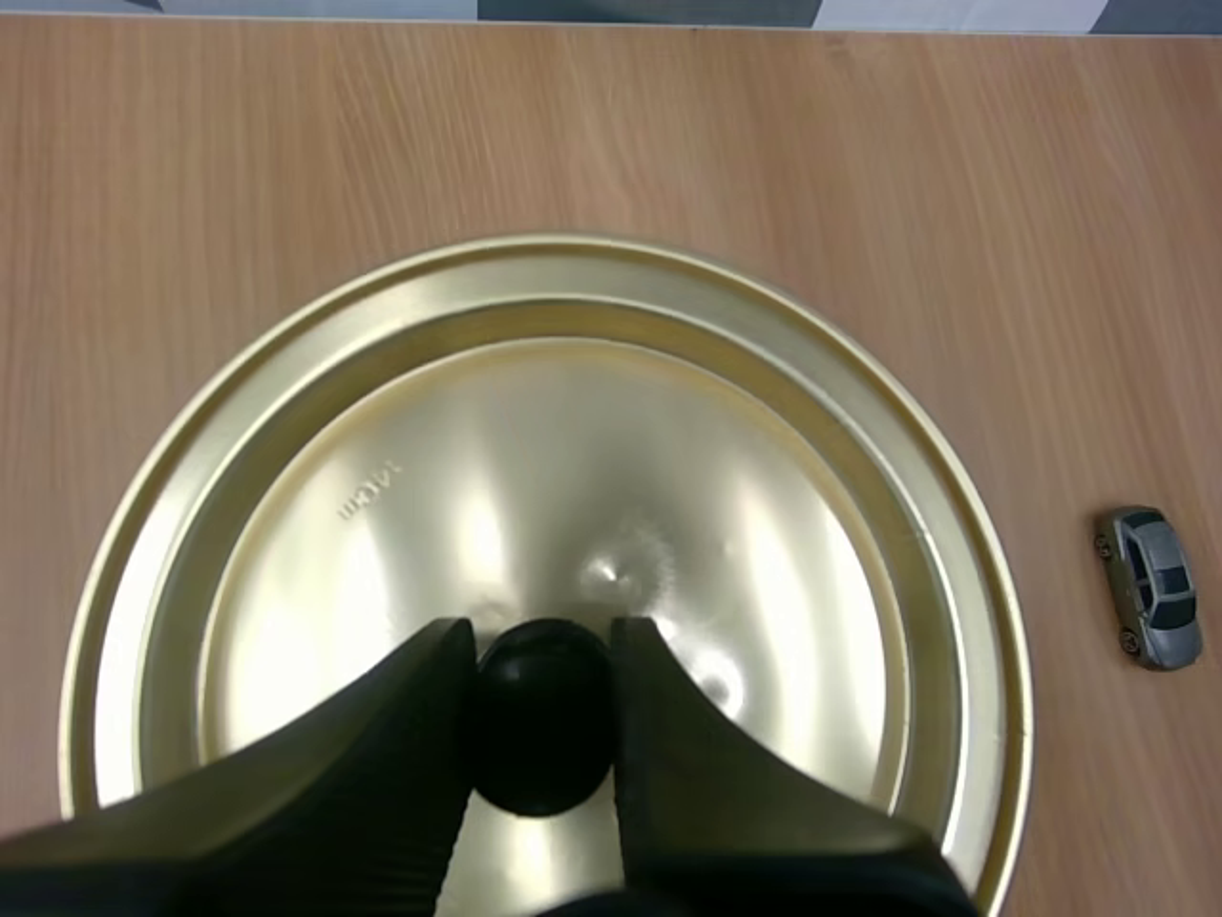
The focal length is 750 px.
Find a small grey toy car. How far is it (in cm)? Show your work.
Pixel: (1154, 583)
Edge pixels: (1128, 506), (1171, 668)
Size in the image = sqrt((1171 - 1128)**2 + (668 - 506)**2) = 168 px
Physical size ~ 6.7 cm
Depth = focal length * physical size / size in the image = 750 * 6.7 / 168 = 29.9 cm
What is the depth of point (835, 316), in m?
0.32
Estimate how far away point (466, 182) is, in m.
0.30
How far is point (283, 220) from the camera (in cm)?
28.7
